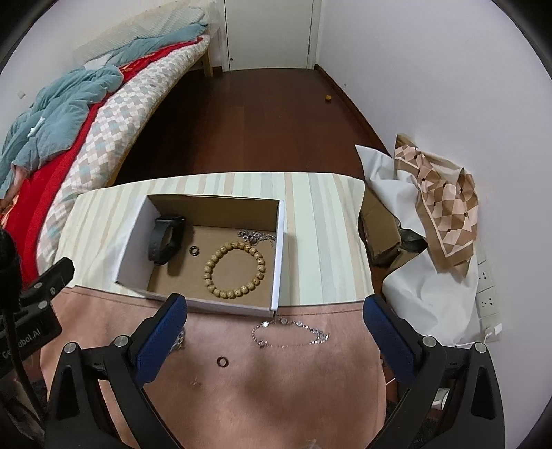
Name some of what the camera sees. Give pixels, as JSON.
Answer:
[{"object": "dark ring", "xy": [222, 361]}, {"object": "silver necklace", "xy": [289, 332]}]

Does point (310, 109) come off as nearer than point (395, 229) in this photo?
No

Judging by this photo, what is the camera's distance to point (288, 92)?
1363 mm

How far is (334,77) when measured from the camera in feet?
4.470

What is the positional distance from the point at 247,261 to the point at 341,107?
1494 millimetres

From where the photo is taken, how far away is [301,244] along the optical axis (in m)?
0.285

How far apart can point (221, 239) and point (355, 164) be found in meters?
0.942

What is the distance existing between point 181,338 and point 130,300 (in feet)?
0.310

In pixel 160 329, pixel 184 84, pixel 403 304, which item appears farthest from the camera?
pixel 184 84

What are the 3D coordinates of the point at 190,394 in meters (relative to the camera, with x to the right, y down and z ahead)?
(-0.100, 0.192, 0.187)

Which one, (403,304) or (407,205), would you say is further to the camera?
(407,205)

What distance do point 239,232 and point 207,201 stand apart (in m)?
0.066

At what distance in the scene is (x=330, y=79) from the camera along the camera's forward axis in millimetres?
1442

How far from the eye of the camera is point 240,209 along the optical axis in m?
0.250

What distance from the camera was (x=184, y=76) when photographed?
157.4cm

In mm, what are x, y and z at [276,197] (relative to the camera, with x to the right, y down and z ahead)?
(2, -57, 321)

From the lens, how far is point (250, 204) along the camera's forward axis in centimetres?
24.1

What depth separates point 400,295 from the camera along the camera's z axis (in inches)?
21.83
